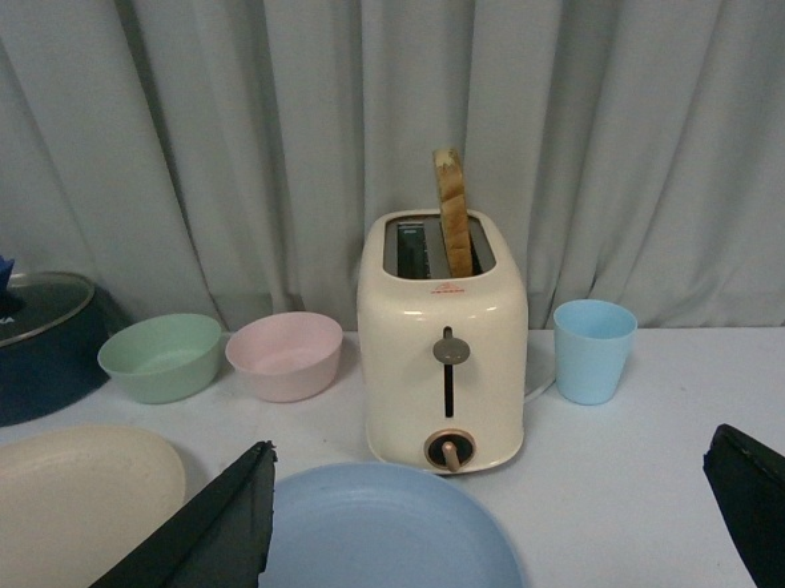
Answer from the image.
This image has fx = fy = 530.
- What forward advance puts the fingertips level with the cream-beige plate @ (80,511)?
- 8.0 inches
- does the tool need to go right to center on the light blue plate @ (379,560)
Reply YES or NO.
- NO
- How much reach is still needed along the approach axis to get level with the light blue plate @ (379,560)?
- 6.2 inches
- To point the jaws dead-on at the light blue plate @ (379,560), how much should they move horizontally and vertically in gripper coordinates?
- left 1.6 inches, then down 9.9 inches
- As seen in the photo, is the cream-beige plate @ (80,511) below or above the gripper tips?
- below
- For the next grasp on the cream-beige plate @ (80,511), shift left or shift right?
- left
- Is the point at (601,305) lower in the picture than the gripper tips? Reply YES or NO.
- NO
